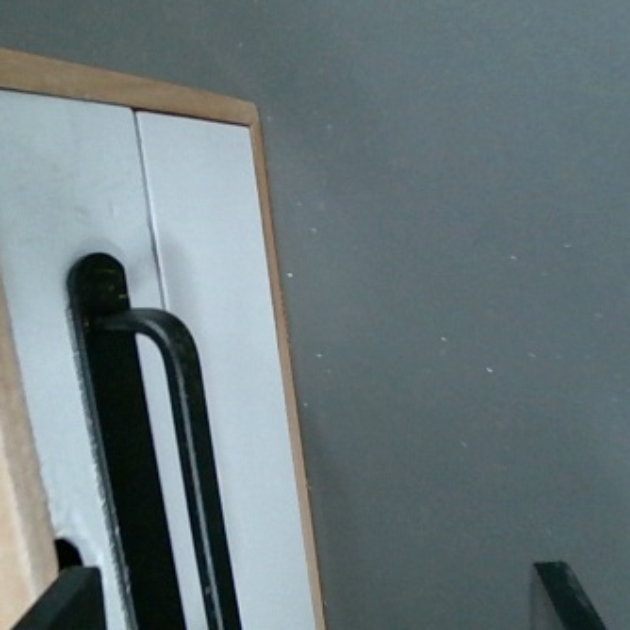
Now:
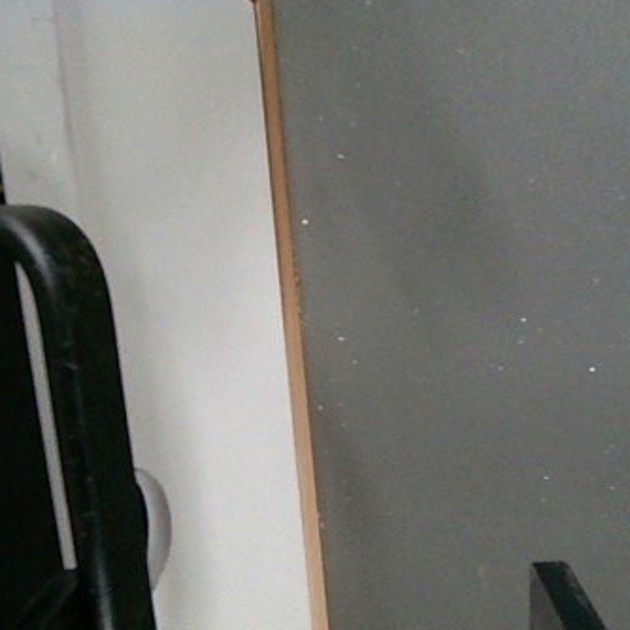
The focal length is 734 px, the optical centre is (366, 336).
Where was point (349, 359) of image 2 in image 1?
[325, 370]
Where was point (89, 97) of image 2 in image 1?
[162, 225]
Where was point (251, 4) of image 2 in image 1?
[247, 130]
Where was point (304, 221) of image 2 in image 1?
[289, 274]
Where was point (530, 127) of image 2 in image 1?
[441, 212]
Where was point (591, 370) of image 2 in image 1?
[488, 373]
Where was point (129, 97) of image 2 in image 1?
[182, 218]
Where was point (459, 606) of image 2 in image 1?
[409, 539]
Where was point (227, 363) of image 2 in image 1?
[245, 379]
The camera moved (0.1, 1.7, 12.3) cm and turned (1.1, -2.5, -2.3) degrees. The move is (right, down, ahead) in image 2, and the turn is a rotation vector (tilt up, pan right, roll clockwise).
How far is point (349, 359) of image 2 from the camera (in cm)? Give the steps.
In image 1: (325, 370)
Lens distortion: small
Corrected for the turn = (325, 370) rotated by (-1.1, 2.5, 2.3) degrees = (355, 383)
Shift in y = 383 - 359 = 24 px
Pixels from centre = 383 - 336 = 47 px
Depth = (focal length * move down - pixels from centre * move ahead) / shift = (734 * 1.7 - 47 * 12.3) / 24 = (1247.8 - 578.1) / 24 = 669.7 / 24 = 27.9 cm
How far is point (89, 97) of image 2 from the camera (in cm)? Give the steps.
In image 1: (162, 225)
Lens distortion: small
Corrected for the turn = (162, 225) rotated by (-1.1, 2.5, 2.3) degrees = (201, 233)
Shift in y = 233 - 97 = 136 px
Pixels from centre = 233 - 336 = -103 px
Depth = (focal length * move down - pixels from centre * move ahead) / shift = (734 * 1.7 - (-103) * 12.3) / 136 = (1247.8 - (-1266.9)) / 136 = 2514.7 / 136 = 18.5 cm
